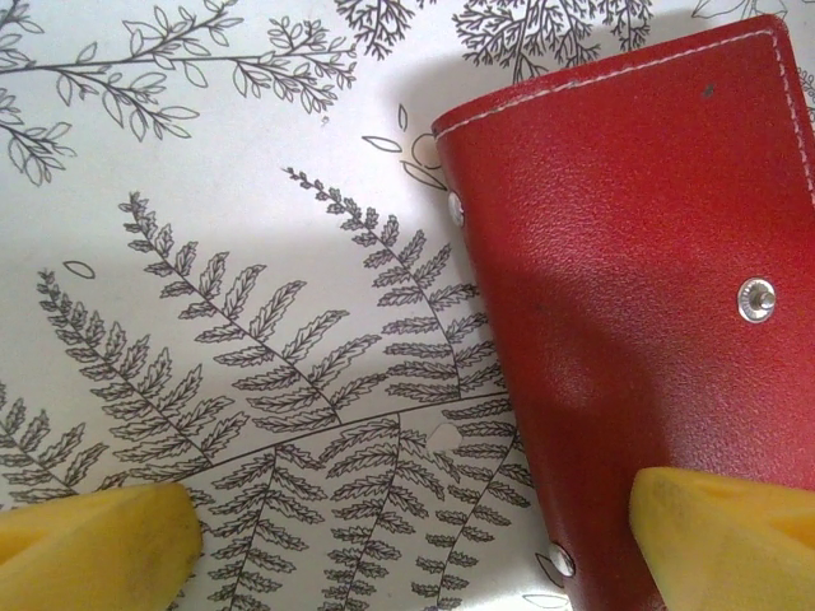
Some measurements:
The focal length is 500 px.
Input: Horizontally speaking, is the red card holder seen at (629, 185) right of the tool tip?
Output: yes
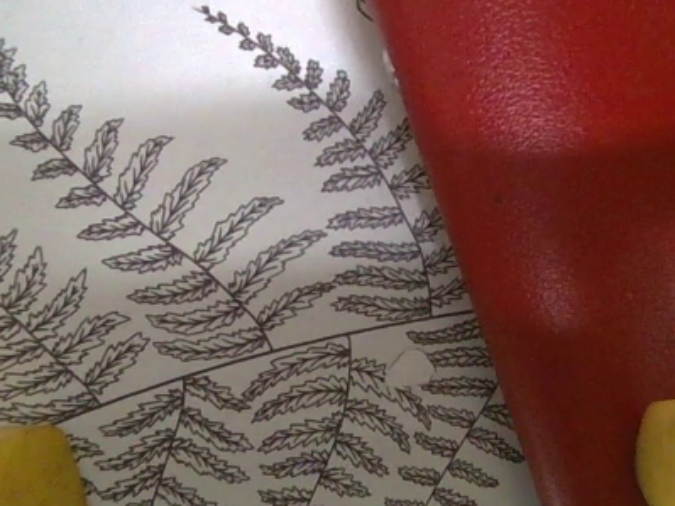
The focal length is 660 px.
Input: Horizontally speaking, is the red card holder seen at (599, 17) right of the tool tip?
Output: yes
